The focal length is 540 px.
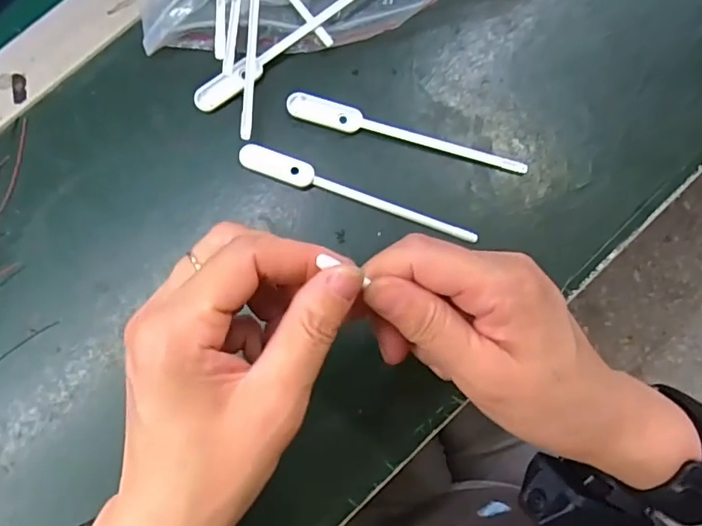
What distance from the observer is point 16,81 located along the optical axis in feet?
1.063

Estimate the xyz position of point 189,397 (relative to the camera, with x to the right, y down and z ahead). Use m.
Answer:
(-0.055, 0.046, 0.183)

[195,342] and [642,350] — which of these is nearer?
[195,342]

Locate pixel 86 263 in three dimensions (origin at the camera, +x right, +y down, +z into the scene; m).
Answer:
(-0.153, 0.000, 0.311)

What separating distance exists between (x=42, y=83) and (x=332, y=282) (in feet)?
0.812

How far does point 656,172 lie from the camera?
0.322 meters

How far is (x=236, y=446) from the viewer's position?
18.6 cm

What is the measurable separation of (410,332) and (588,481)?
127 mm

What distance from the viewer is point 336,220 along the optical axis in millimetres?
316

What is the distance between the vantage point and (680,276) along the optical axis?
1029mm

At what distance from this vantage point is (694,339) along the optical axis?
102.4cm

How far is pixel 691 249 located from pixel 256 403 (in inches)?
42.64

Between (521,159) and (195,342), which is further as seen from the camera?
(521,159)

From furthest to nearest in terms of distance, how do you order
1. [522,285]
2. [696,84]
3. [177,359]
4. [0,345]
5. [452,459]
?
1. [452,459]
2. [696,84]
3. [0,345]
4. [522,285]
5. [177,359]

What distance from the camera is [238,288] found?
192 mm

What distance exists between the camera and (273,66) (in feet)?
1.062

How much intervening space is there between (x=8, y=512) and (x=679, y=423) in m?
0.338

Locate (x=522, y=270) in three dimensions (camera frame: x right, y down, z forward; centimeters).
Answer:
(6.8, 0.3, 21.5)

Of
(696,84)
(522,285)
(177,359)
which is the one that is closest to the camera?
(177,359)

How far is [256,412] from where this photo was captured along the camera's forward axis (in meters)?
0.188

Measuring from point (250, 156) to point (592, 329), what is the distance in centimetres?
91.2

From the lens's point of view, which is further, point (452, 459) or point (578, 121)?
point (452, 459)

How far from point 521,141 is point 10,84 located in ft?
1.015
